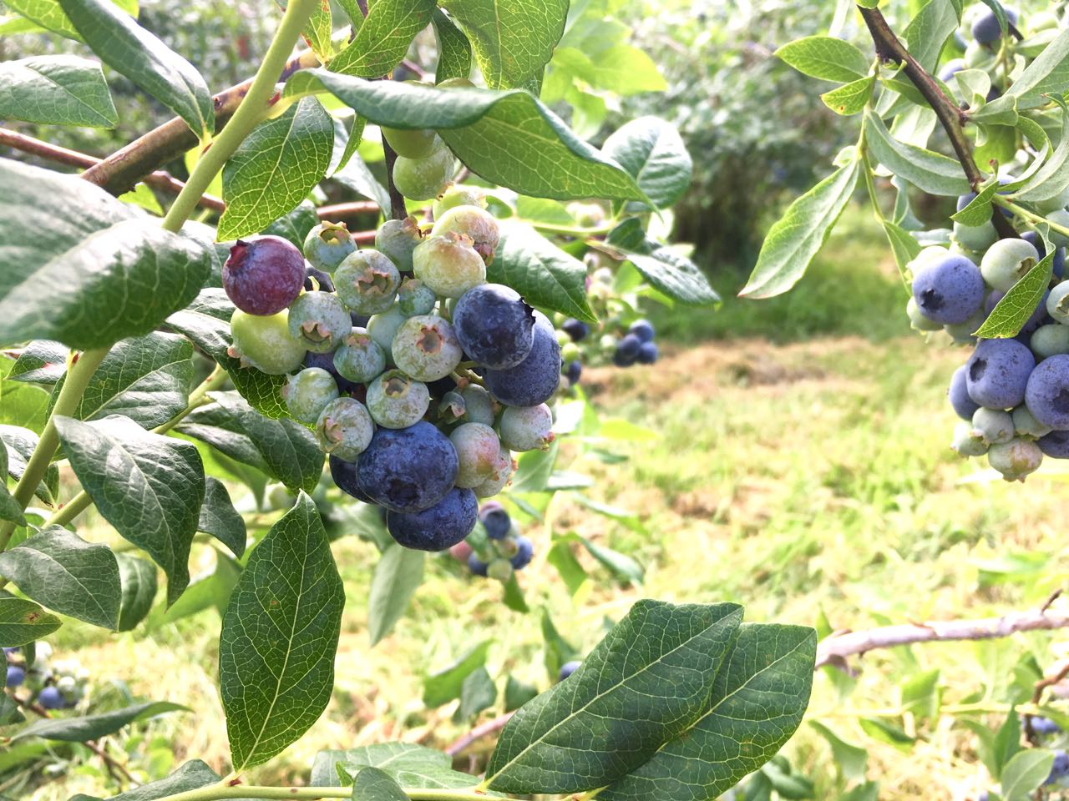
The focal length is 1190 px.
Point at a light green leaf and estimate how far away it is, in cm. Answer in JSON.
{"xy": [484, 133], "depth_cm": 16.8}
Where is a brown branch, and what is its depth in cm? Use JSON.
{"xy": [172, 138], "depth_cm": 24.2}
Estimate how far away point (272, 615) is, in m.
0.20
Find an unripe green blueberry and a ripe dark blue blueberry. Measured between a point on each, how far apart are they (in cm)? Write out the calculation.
Unripe green blueberry: pixel (265, 343), depth ≈ 19.1 cm
Ripe dark blue blueberry: pixel (407, 468), depth ≈ 18.4 cm
Offset across the image ≈ 3.1 cm
Depth offset = 19.1 - 18.4 = 0.7 cm
Straight-line distance = √(offset across the image² + depth offset²) = √(3.1² + 0.7²) = 3.2 cm
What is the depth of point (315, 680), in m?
0.21
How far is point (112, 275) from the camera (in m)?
0.15
